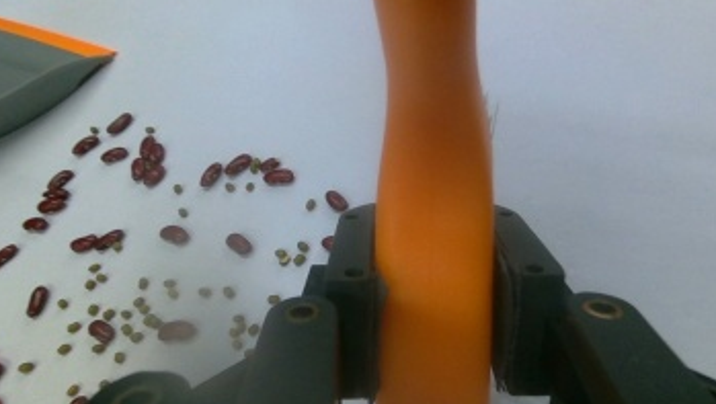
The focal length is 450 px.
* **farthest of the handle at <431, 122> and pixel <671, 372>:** The handle at <431, 122>
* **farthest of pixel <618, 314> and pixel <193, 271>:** Pixel <193, 271>
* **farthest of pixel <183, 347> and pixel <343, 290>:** Pixel <183, 347>
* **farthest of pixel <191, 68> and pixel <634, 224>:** Pixel <191, 68>
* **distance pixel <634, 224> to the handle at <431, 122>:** 149 mm
